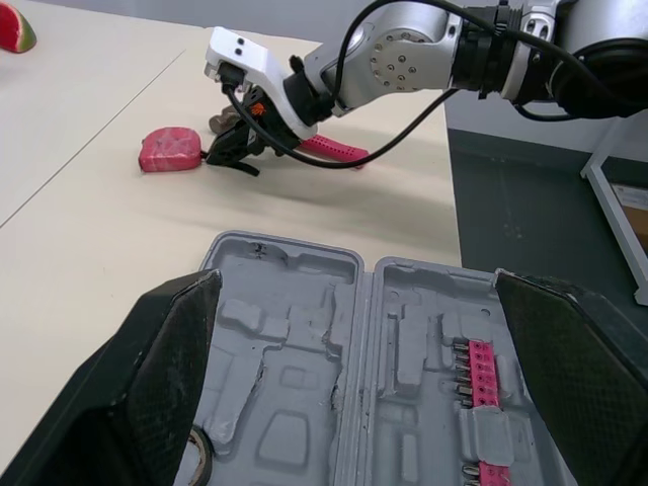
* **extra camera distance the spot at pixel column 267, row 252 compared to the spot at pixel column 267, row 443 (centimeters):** 9.7
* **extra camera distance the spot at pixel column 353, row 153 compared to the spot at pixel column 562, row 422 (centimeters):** 33.9
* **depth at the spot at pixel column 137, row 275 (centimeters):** 30.9
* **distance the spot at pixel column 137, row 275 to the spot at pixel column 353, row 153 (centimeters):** 23.6
